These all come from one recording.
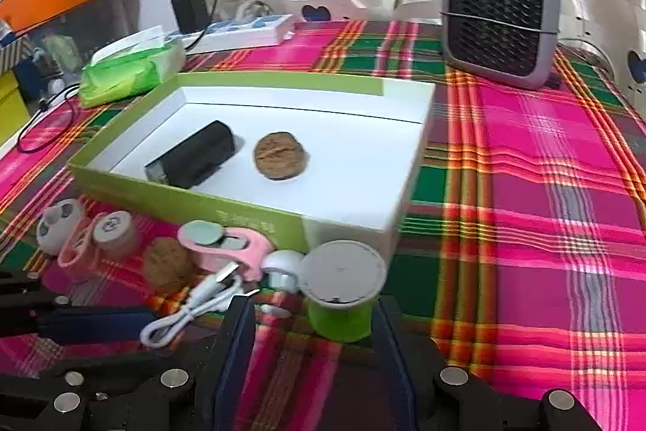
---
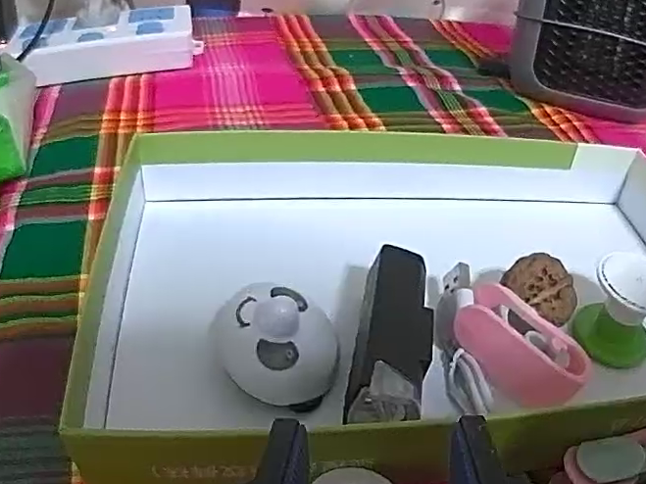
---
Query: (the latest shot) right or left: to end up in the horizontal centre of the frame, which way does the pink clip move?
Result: Left
